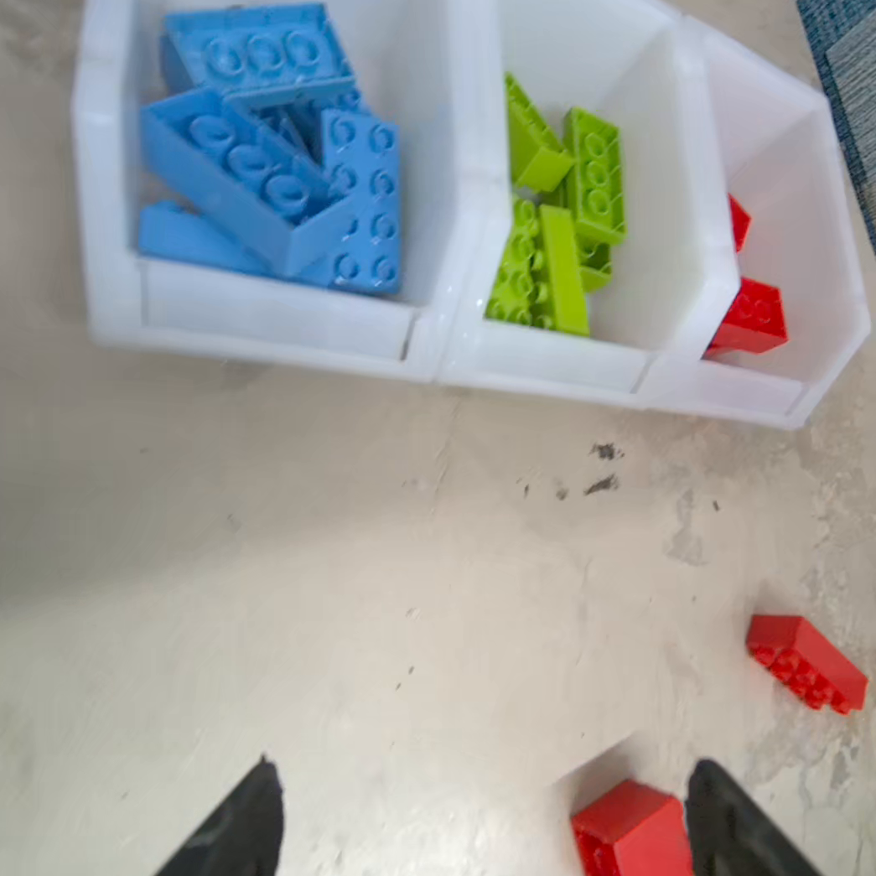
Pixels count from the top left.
Prompt: Along the approach direction, how far must the gripper still advance to reach the lime green studded plastic brick located at 596,205 (cm)? Round it.
Response: 26 cm

Prompt: Going by the picture from the wrist, should the gripper shift up or shift down to point at the lime green studded plastic brick located at 596,205?
Response: up

Prompt: Should the TCP slide left or right to align with the red studded lego located at 786,642?
Response: right

Prompt: Distance from the jaw tips to the red studded lego located at 786,642 along the approach axis (cm)? Round it.
Response: 17 cm

